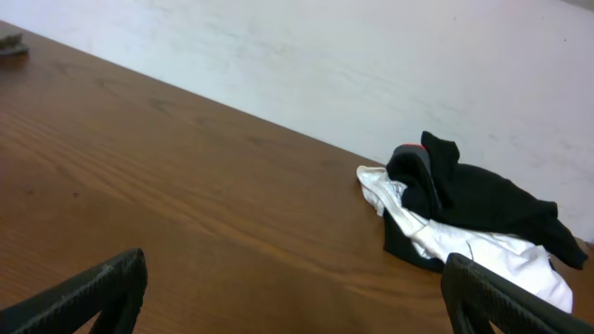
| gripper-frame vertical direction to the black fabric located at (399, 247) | down |
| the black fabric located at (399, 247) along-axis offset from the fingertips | 9.4 in |
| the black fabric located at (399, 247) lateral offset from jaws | 5.3 in to the right |
